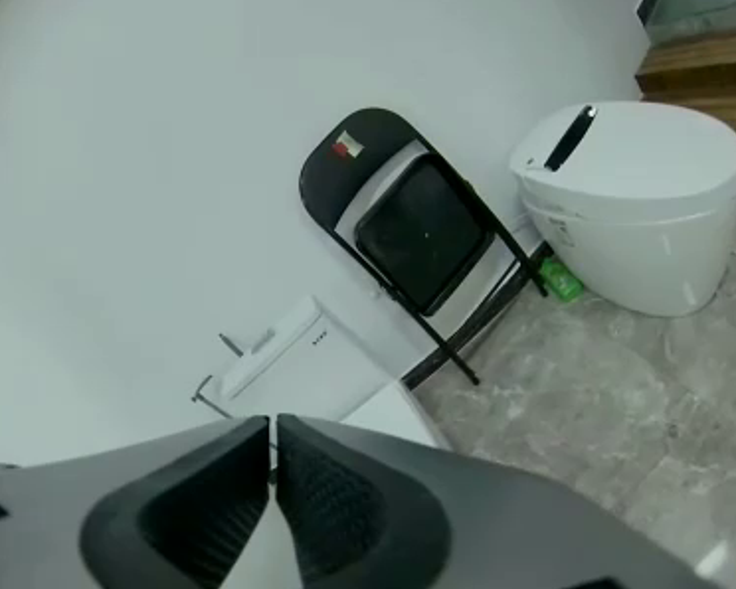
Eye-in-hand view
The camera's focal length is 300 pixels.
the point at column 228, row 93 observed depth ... 0.78 m
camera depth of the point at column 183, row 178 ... 0.83 m
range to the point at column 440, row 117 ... 1.01 m
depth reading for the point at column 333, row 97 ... 0.89 m
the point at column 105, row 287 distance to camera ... 0.85 m
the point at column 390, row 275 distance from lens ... 1.04 m
